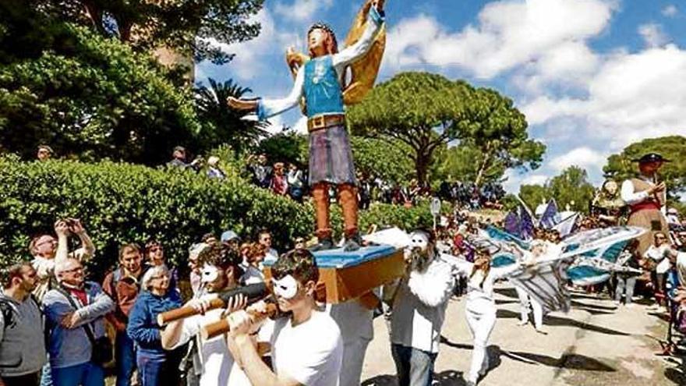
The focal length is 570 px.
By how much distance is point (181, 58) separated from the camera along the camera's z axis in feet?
66.3

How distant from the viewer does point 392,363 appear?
6.63 m

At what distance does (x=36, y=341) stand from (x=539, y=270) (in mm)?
5023

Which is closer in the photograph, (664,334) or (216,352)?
(216,352)

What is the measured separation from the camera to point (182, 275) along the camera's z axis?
28.7ft

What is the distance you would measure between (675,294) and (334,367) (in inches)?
172

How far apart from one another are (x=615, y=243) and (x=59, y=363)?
703 cm

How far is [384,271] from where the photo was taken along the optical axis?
162 inches

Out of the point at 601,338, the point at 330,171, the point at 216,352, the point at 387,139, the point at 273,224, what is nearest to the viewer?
the point at 216,352

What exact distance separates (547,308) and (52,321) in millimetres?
5390

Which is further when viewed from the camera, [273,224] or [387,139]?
[387,139]

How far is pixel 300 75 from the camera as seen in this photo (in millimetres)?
4555

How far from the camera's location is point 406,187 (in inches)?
1094

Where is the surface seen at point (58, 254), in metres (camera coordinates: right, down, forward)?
(-2.63, 0.57, 5.23)

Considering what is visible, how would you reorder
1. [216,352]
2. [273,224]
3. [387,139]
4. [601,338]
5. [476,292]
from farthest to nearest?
[387,139]
[273,224]
[601,338]
[476,292]
[216,352]

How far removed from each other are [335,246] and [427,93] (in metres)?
36.2

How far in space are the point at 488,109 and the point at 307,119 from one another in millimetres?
38963

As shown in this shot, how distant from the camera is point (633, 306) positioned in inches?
420

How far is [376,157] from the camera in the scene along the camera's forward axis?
27281mm

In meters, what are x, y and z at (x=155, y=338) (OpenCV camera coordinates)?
(-1.40, 1.09, 4.24)

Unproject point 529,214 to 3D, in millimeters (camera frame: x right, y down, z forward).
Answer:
(4295, 484, 13016)

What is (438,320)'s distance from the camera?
15.0 ft

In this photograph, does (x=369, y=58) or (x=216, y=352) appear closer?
(x=216, y=352)
